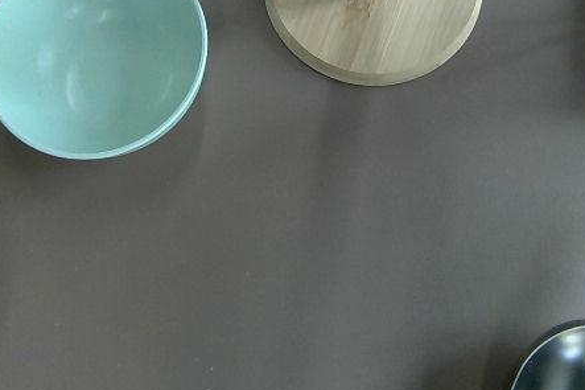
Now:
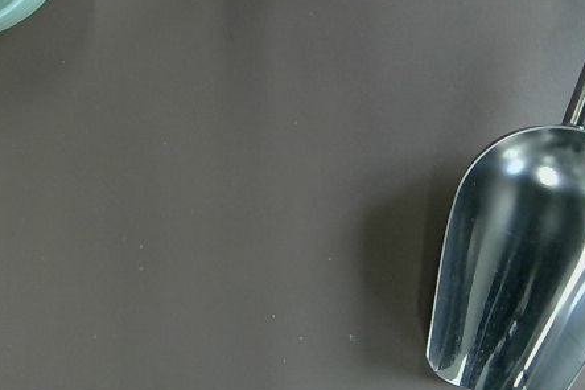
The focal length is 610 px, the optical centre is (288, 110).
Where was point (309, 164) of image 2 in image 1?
[378, 315]
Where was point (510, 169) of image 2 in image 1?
[568, 354]
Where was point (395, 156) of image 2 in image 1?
[458, 320]
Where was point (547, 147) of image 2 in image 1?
out of view
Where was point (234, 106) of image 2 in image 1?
[315, 249]
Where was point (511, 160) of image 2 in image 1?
[570, 346]
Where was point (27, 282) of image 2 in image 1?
[101, 386]
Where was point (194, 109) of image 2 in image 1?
[279, 245]
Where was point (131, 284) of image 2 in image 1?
out of view
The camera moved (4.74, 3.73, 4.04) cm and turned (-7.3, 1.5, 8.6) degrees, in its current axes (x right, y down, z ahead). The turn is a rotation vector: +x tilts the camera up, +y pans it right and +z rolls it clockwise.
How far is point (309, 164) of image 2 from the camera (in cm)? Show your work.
In image 1: (378, 315)
Lens distortion: small
With the camera's turn undone = (378, 315) rotated by (7.3, -1.5, -8.6) degrees = (382, 217)
Parallax in x = 382 - 309 = 73 px
Pixels from centre = 382 - 288 = 94 px
Depth = (focal length * move right - pixels from centre * move ahead) / parallax = (610 * 4.74 - 94 * 4.04) / 73 = (2891.4 - 379.76) / 73 = 2511.64 / 73 = 34.4 cm
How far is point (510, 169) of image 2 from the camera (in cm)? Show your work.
In image 1: (568, 354)
Lens distortion: small
With the camera's turn undone = (568, 354) rotated by (7.3, -1.5, -8.6) degrees = (565, 225)
Parallax in y = 225 - 169 = 56 px
Pixels from centre = 225 - 110 = 115 px
Depth = (focal length * move down - pixels from centre * move ahead) / parallax = (610 * 3.73 - 115 * 4.04) / 56 = (2275.3 - 464.6) / 56 = 1810.7 / 56 = 32.3 cm
